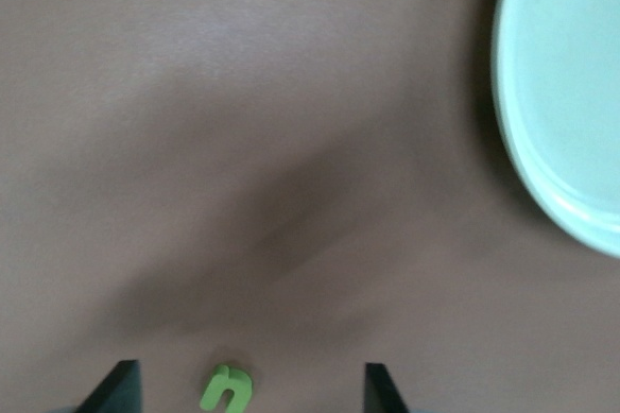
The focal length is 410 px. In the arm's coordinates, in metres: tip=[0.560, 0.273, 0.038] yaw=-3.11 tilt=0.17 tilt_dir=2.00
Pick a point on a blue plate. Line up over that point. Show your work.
Blue plate: at (557, 22)
Spot straight below the gripper: (254, 319)
Offset right in the image ≈ 0.131 m
Offset up in the image ≈ 0.135 m
Image right, in the arm's axes = (cos(yaw), sin(yaw)) = (cos(-3.11), sin(-3.11)) = (-1.000, -0.032)
Image up, in the arm's axes = (-sin(yaw), cos(yaw)) = (0.032, -1.000)
Move = offset right × image right + offset up × image up = 0.131 × (-1.000, -0.032) + 0.135 × (0.032, -1.000) = (-0.127, -0.139) m
Goal = tip + move = (0.560, 0.273) + (-0.127, -0.139) = (0.433, 0.134) m
Length of the move = √((-0.127)² + (-0.139)²) = 0.188 m
Lined up before the move (within 0.02 m)? 0.188 ≥ 0.02, so no
